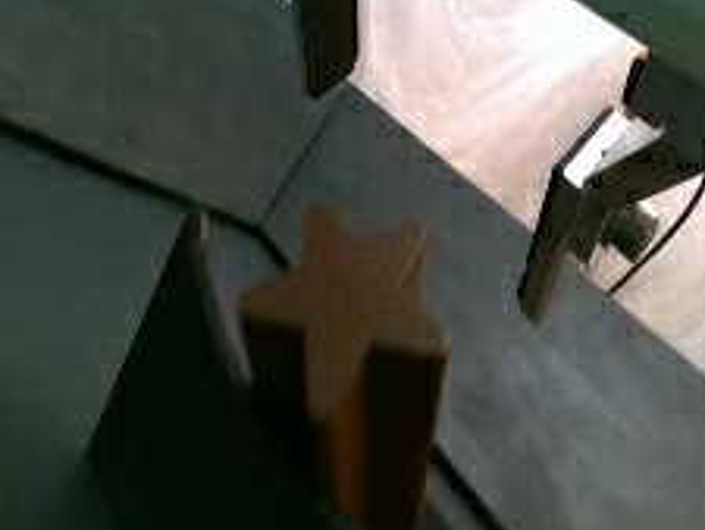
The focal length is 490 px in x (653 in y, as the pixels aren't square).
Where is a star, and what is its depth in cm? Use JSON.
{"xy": [343, 352], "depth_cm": 11.6}
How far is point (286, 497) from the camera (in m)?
0.123
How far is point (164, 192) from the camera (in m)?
0.383
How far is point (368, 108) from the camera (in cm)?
57.6
